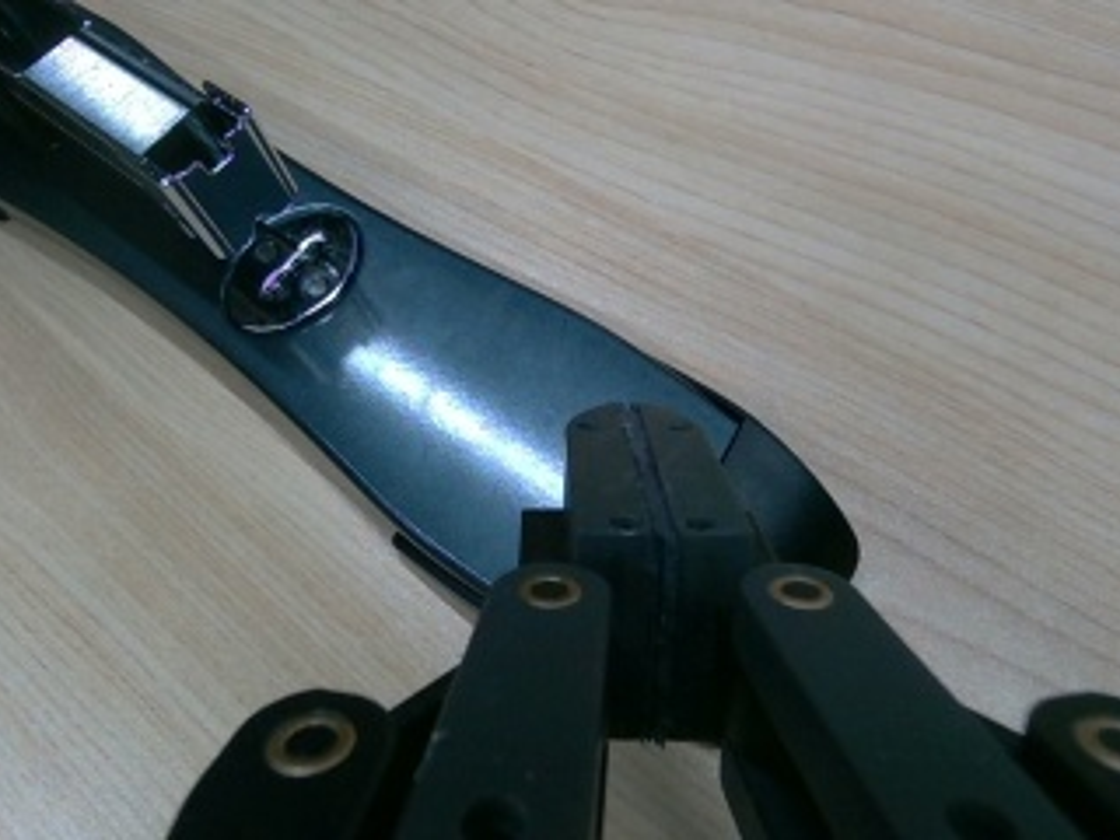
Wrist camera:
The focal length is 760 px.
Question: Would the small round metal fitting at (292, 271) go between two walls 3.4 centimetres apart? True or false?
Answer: True.

